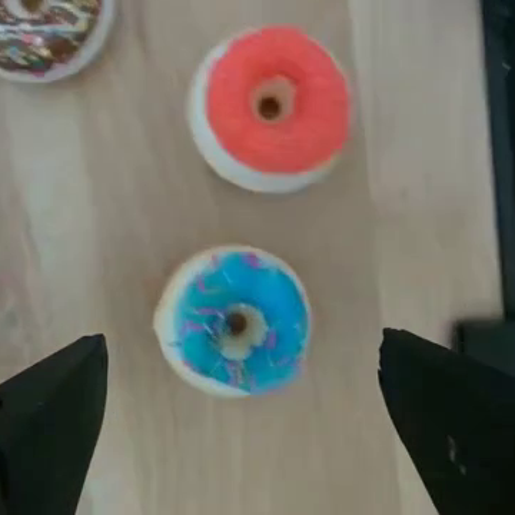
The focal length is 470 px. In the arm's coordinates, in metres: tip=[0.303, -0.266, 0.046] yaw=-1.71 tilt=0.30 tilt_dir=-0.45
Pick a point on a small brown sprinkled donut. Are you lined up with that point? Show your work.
Small brown sprinkled donut: at (36, 37)
Going straight down, the gripper lands at: (220, 318)
Offset right in the picture ≈ -0.054 m
Offset up in the picture ≈ 0.082 m
Picture right, in the arm's axes = (cos(yaw), sin(yaw)) = (cos(-1.71), sin(-1.71)) = (-0.139, -0.990)
Picture up, in the arm's axes = (-sin(yaw), cos(yaw)) = (0.990, -0.139)
Move = offset right · picture right + offset up · picture up = -0.054 · (-0.139, -0.990) + 0.082 · (0.990, -0.139) = (0.089, 0.042) m
Goal = tip + move = (0.303, -0.266) + (0.089, 0.042) = (0.392, -0.224) m
Length of the move = √(0.089² + 0.042²) = 0.098 m
Lined up (within 0.02 m)? 0.098 ≥ 0.02, so no
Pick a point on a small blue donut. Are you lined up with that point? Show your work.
Small blue donut: at (232, 315)
Going straight down, the gripper lands at: (220, 318)
Offset right in the picture ≈ 0.004 m
Offset up in the picture ≈ 0.001 m
Picture right, in the arm's axes = (cos(yaw), sin(yaw)) = (cos(-1.71), sin(-1.71)) = (-0.139, -0.990)
Picture up, in the arm's axes = (-sin(yaw), cos(yaw)) = (0.990, -0.139)
Move = offset right · picture right + offset up · picture up = 0.004 · (-0.139, -0.990) + 0.001 · (0.990, -0.139) = (0.000, -0.004) m
Goal = tip + move = (0.303, -0.266) + (0.000, -0.004) = (0.303, -0.270) m
Length of the move = √(0.000² + (-0.004)²) = 0.004 m
Lined up (within 0.02 m)? 0.004 < 0.02, so yes
